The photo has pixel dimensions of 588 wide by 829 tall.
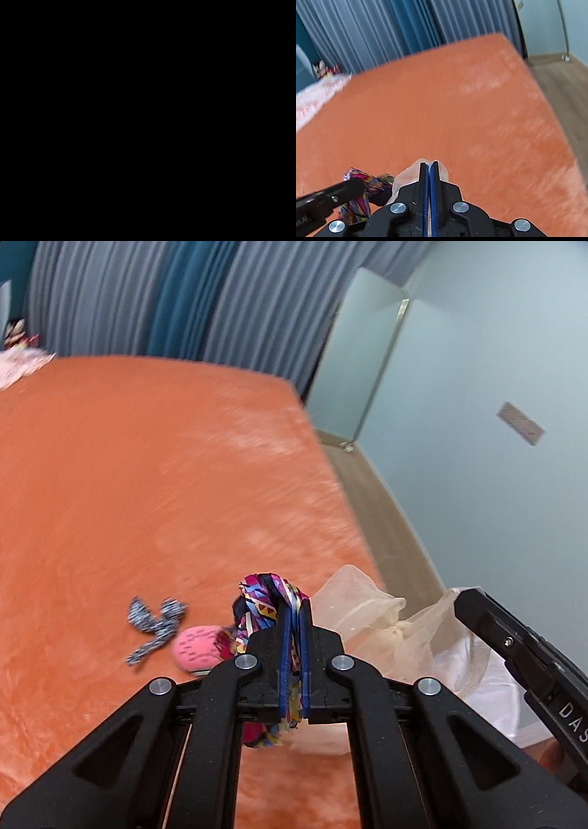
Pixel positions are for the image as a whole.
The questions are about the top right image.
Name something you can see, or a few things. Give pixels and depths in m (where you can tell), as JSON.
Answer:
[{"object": "wrapper", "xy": [365, 194], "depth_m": 0.172}, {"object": "thin translucent plastic bag", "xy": [408, 175]}]

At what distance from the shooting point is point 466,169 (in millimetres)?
470

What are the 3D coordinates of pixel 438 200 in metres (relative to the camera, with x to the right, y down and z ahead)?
(-0.001, 0.040, 0.089)

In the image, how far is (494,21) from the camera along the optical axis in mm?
1713

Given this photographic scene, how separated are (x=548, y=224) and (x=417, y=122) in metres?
0.550

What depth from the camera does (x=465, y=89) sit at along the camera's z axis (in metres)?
0.797

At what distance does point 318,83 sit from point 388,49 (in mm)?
856

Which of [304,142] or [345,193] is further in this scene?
[304,142]

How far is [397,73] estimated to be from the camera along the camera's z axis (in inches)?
50.87

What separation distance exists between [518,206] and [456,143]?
0.266 metres

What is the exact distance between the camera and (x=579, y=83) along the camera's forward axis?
1.338 meters

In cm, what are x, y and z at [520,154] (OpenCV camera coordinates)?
(19.2, 8.7, 44.5)

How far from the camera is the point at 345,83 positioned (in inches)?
64.79

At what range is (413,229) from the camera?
0.072 metres

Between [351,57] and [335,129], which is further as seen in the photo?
[351,57]

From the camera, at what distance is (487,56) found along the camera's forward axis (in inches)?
40.17

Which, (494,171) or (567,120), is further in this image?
(567,120)

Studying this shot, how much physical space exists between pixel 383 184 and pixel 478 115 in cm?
47.5
